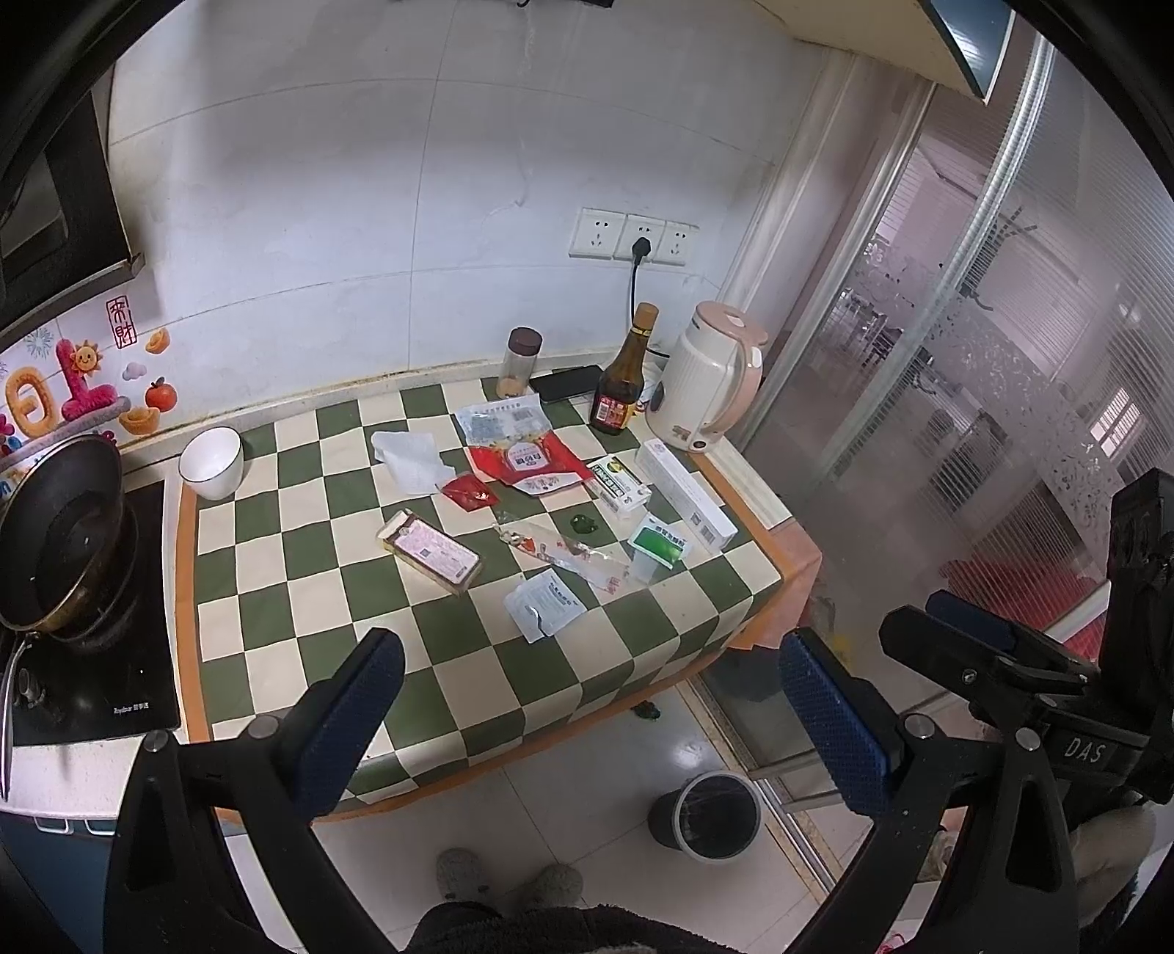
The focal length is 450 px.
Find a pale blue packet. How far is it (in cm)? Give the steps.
Location: (547, 604)
Opposite edges: (523, 580), (560, 630)
Size in the image = sqrt((560 - 523)^2 + (630 - 580)^2) = 62 px
Physical size: about 7.5 cm
Distance from the camera = focal length * physical size / size in the image = 450 * 7.5 / 62 = 54.4 cm
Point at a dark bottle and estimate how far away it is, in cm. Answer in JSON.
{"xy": [624, 382], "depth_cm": 68.9}
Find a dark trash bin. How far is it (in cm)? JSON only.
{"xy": [709, 815], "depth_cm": 94.0}
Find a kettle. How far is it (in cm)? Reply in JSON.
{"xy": [709, 379], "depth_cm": 66.6}
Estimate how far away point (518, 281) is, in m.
0.64
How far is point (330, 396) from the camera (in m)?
0.59
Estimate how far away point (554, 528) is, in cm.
60.3
